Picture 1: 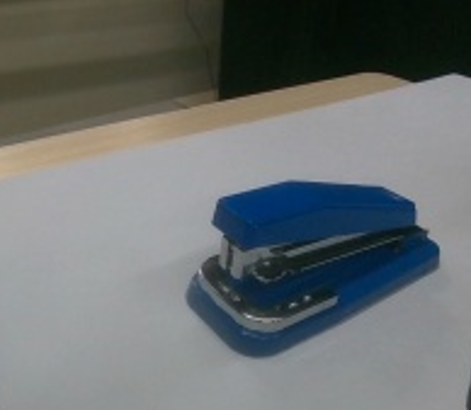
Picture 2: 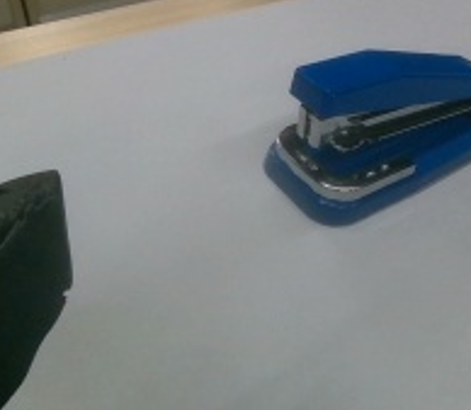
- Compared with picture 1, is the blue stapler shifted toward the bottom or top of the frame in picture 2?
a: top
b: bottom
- a: top
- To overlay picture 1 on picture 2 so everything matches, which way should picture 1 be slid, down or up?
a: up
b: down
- a: up
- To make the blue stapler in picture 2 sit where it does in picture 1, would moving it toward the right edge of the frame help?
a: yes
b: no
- b: no
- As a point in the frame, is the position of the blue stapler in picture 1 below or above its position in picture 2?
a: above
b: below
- b: below
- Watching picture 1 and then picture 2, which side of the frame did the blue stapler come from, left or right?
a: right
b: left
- b: left
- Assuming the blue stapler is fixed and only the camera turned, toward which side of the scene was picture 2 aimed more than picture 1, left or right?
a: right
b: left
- b: left
